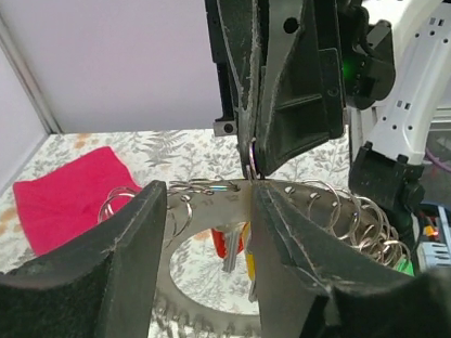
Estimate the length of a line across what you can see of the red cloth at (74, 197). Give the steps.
Actual size ~ 22.0 cm
Opposite edges: (21, 222), (129, 173)
Size in the image = sqrt((129 - 21)**2 + (222 - 173)**2) = 119 px
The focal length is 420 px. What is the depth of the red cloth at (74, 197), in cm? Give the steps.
Depth = focal length * actual size / size in the image = 420 * 22.0 / 119 = 77.6 cm
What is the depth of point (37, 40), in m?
0.936
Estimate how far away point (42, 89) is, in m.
1.023
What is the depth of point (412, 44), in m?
0.511
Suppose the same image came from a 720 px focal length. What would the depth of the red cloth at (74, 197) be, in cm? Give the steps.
Depth = focal length * actual size / size in the image = 720 * 22.0 / 119 = 133.1 cm
